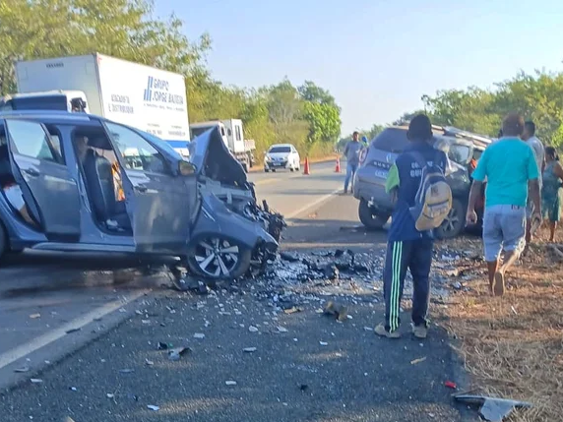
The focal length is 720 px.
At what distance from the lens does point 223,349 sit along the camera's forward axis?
18.5 ft

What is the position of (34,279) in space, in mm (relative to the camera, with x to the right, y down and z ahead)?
(-2831, 791, 8318)

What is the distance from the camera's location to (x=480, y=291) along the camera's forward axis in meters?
7.88

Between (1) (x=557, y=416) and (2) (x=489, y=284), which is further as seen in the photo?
(2) (x=489, y=284)

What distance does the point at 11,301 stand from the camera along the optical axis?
7.30 metres

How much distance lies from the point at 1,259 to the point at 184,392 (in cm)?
490

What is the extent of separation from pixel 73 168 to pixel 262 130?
169 feet

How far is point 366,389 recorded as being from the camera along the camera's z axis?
478cm

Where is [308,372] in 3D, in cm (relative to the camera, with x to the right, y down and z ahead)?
(19, 114, 511)

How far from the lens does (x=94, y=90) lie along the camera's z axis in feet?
63.3

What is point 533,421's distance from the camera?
419 centimetres

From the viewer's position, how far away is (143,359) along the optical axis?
537cm

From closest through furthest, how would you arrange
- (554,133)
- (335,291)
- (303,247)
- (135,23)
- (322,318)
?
1. (322,318)
2. (335,291)
3. (303,247)
4. (554,133)
5. (135,23)

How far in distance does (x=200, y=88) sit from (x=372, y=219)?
3468 centimetres

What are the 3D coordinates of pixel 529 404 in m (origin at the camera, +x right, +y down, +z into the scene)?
(1.51, 1.18, 4.39)

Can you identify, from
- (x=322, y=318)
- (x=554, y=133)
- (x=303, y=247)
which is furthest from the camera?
(x=554, y=133)

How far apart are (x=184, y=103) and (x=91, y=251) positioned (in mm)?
18676

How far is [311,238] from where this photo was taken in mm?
12253

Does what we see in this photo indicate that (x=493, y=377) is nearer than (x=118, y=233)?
Yes

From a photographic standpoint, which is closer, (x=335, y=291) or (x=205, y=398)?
(x=205, y=398)

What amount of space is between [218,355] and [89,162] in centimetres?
377

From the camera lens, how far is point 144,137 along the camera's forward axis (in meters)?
8.40

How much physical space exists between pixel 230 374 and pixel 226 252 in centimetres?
324
